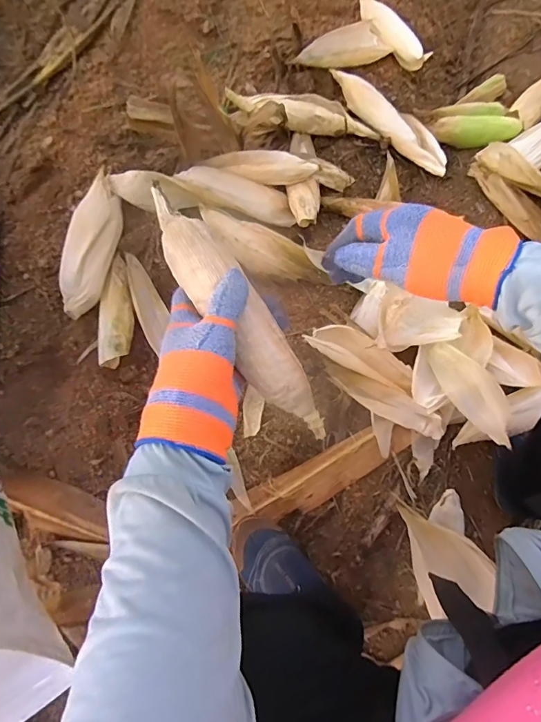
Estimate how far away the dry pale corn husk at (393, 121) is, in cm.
87.1
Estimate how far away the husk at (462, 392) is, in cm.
70.3
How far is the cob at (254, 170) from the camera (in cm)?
80.4
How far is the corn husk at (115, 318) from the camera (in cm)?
74.8
